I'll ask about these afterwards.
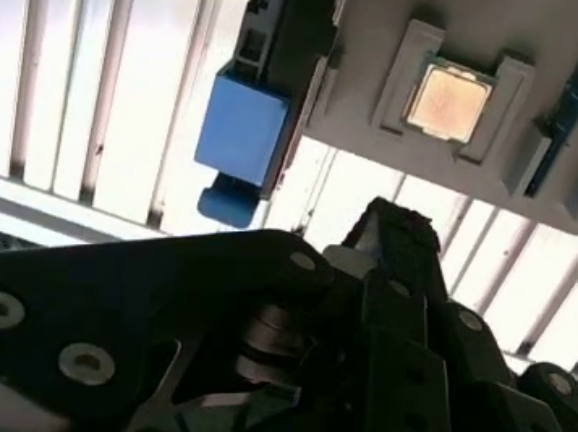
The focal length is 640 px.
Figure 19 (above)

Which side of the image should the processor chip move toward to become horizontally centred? left
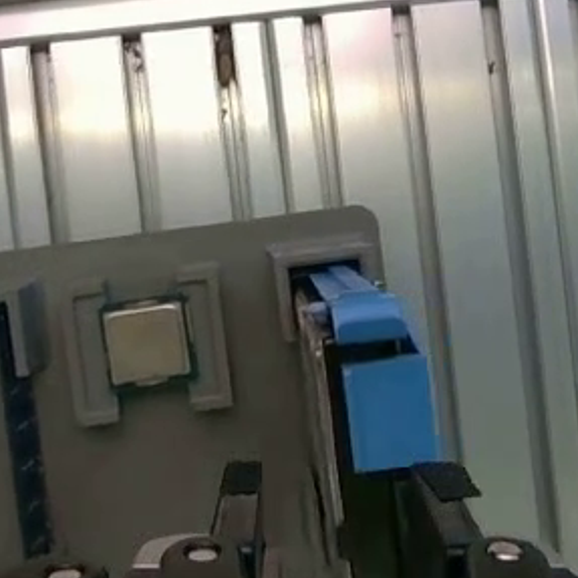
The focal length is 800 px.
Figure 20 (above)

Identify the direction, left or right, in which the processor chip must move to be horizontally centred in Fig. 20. right
